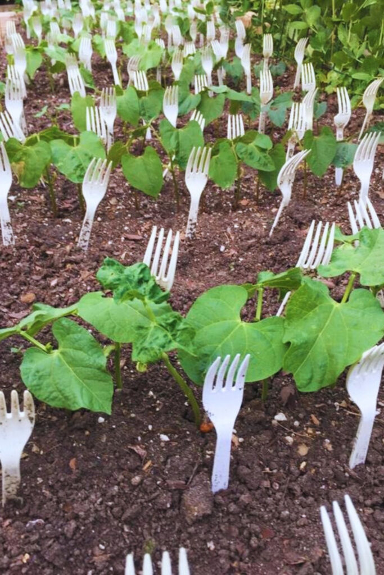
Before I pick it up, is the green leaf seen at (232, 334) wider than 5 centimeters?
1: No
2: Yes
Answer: 2
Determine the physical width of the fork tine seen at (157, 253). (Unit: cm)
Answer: 0.3 centimeters
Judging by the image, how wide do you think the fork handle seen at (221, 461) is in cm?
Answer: 1.0 centimeters
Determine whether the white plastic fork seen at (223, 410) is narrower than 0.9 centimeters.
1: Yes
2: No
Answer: 2
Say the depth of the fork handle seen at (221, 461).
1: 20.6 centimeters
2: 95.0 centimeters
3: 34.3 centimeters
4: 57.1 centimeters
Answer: 4
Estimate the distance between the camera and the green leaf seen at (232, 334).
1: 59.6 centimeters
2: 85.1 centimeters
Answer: 1
